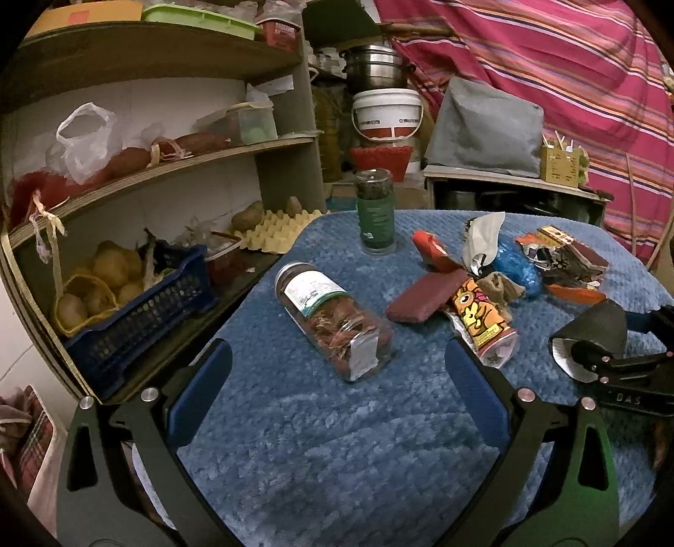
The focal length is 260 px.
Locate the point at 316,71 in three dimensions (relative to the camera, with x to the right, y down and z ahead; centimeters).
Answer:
(-8.5, -78.5, 82.4)

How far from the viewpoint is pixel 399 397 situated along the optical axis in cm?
18.1

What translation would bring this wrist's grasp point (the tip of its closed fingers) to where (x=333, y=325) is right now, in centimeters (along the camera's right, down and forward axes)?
(-0.3, 1.2, 8.0)

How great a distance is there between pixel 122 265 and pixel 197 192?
39.2 centimetres

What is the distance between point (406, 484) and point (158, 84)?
2.919 feet

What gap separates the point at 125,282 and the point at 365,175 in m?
0.455

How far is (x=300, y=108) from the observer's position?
2.422ft

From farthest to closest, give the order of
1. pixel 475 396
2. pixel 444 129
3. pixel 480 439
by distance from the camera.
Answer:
pixel 444 129
pixel 480 439
pixel 475 396

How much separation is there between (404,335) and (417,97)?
1.058 metres

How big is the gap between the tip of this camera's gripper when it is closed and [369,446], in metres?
0.091

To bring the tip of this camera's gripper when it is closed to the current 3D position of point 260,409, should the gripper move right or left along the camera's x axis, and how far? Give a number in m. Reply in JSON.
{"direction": "left", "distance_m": 0.061}

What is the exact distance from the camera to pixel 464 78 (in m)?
0.829

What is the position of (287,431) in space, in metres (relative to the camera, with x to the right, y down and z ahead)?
(-0.036, 0.120, 0.162)

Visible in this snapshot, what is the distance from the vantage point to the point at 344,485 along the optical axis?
12.2cm

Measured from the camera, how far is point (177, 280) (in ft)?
1.344

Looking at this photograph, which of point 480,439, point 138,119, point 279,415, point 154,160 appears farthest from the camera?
point 138,119

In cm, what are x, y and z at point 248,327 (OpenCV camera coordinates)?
(-10.2, 6.8, 28.0)

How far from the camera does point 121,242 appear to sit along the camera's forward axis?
0.470m

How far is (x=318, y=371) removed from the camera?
21.4cm

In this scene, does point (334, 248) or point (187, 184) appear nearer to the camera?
point (334, 248)

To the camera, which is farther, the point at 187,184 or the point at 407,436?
the point at 187,184

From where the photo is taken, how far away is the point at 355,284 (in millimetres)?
338

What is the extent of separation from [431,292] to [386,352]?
0.080 metres

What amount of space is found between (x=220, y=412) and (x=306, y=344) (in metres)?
0.107

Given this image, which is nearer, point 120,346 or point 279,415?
point 279,415

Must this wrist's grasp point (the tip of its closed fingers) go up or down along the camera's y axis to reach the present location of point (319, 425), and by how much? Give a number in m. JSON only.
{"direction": "down", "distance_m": 0.081}

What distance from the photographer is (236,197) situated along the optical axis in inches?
33.19
